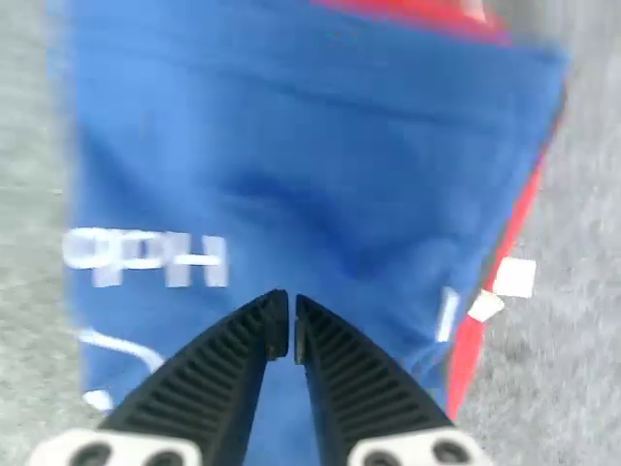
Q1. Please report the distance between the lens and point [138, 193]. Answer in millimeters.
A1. Approximately 167 millimeters.

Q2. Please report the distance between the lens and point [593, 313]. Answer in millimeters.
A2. Approximately 233 millimeters.

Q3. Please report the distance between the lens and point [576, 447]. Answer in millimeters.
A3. Approximately 250 millimeters.

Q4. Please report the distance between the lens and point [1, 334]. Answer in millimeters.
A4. Approximately 232 millimeters.

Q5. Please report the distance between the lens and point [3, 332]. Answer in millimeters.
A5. Approximately 232 millimeters.

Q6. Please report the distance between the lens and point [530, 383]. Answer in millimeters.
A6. Approximately 243 millimeters.

